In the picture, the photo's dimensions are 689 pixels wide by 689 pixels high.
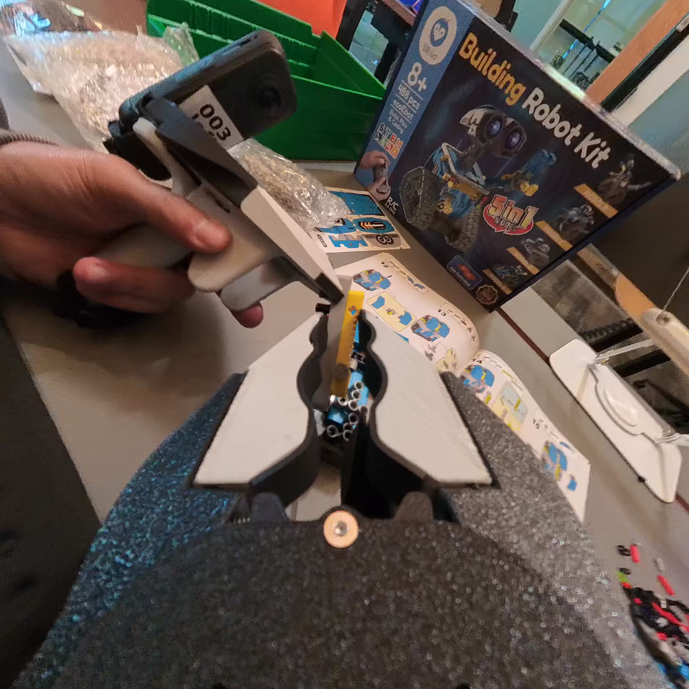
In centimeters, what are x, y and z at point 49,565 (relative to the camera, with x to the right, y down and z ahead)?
(-12.6, 9.4, 12.3)

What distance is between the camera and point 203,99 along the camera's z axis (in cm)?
18.1

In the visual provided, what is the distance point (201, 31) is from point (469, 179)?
0.422 metres

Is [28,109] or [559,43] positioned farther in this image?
[559,43]

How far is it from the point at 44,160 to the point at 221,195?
0.260ft

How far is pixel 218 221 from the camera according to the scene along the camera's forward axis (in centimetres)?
15.3

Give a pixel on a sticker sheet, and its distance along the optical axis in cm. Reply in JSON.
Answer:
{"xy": [357, 231], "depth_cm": 40.7}

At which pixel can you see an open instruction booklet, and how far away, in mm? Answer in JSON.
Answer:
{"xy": [451, 335], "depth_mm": 334}

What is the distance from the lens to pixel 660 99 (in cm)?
238.6

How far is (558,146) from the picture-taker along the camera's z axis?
0.305 m

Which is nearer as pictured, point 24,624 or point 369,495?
point 24,624

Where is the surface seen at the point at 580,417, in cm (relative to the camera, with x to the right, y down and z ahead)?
(32.4, 9.9, 39.6)

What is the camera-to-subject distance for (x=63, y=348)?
18.3 centimetres

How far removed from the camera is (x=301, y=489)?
7.5 cm

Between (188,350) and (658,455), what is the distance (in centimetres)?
62.9

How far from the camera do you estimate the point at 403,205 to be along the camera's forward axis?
45.5 centimetres

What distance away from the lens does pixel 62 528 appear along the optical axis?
0.435 ft

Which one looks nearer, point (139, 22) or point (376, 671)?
point (376, 671)

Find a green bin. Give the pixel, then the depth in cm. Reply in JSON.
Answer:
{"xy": [317, 93], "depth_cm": 35.7}

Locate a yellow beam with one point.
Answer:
[350, 328]

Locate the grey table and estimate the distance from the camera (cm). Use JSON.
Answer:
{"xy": [130, 373], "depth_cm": 19.2}

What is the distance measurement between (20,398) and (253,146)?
0.302m

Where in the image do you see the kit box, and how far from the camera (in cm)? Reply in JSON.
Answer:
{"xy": [514, 160], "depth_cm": 33.5}
